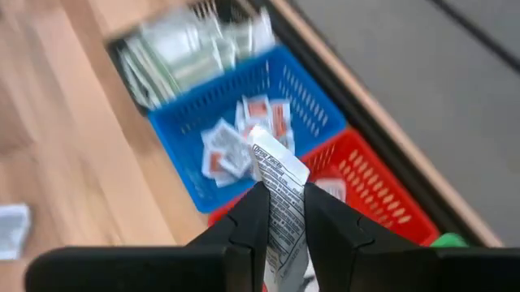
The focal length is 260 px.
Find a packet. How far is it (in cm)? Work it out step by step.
Pixel: (15, 214)
Endpoints: (15, 204), (15, 259)
Apparent size = 259 − 204 = 55 px
Actual size ≈ 5.4 cm
Distance from the camera = focal length × actual size ÷ apparent size = 260 × 5.4 ÷ 55 = 25.5 cm
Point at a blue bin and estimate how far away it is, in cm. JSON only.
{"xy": [271, 75], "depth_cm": 29.7}
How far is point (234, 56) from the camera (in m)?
0.273
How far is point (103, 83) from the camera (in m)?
0.325
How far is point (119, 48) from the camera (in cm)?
28.5
